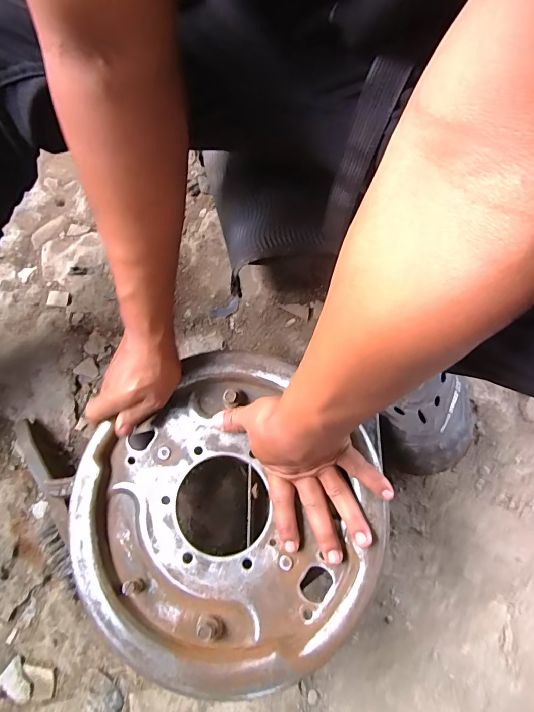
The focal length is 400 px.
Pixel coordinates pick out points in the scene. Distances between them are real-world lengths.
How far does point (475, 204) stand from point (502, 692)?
1.650 feet

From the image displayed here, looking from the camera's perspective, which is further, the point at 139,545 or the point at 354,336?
the point at 139,545

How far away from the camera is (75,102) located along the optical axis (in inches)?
10.36

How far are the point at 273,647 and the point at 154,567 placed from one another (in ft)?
0.414

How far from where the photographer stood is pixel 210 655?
1.140 feet

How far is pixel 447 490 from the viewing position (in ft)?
1.551

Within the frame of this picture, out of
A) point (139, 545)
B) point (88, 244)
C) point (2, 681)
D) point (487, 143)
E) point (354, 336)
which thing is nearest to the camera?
point (487, 143)

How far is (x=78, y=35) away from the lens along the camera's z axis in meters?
0.238

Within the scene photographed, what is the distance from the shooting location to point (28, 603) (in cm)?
45.6

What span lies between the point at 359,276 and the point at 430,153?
0.055 meters

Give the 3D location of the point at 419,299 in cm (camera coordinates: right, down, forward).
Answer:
(6.0, -2.2, 15.8)

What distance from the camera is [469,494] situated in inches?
18.50

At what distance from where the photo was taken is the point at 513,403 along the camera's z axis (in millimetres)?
499

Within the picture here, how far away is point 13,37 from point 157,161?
146mm

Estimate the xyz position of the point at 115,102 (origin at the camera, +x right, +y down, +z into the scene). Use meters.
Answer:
(-0.100, -0.167, 0.266)

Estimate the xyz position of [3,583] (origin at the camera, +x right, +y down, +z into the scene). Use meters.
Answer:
(-0.296, 0.255, 0.453)

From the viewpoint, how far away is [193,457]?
406 millimetres

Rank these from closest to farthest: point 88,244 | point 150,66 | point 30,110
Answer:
point 150,66 → point 30,110 → point 88,244

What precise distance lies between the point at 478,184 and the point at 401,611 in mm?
457

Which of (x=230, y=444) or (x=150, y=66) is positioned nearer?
(x=150, y=66)

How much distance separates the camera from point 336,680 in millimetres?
413

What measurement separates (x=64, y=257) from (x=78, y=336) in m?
0.130

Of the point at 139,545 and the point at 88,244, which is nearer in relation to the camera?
the point at 139,545
